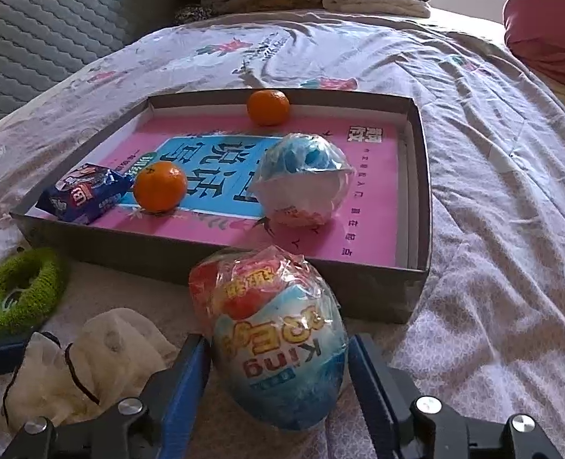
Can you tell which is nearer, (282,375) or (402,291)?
(282,375)

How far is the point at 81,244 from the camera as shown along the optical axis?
188 millimetres

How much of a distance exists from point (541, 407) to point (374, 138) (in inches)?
9.53

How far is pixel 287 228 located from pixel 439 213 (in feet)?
0.34

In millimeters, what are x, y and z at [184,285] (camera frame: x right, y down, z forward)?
(-54, 30, 177)

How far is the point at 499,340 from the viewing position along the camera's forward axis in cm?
13.6

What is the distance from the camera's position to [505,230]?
0.19 meters

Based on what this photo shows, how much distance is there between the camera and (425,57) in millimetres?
470

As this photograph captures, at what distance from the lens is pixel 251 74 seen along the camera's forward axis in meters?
0.43

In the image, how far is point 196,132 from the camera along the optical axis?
328 mm

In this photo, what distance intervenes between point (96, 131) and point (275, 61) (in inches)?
11.22

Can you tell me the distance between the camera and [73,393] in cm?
10.4

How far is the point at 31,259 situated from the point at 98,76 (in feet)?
1.85

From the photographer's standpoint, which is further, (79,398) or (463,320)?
(463,320)

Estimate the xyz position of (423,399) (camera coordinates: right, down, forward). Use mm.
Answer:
(37, 43, 73)

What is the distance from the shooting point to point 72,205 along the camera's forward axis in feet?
0.69

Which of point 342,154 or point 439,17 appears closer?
point 342,154

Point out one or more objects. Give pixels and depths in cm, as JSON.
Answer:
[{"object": "glossy plastic-wrapped egg", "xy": [278, 348], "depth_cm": 10.0}, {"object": "wrapped blue-white egg", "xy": [305, 177], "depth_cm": 15.7}, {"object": "blue snack packet", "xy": [85, 197], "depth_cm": 21.7}, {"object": "shallow cardboard tray", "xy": [415, 288], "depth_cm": 13.6}]
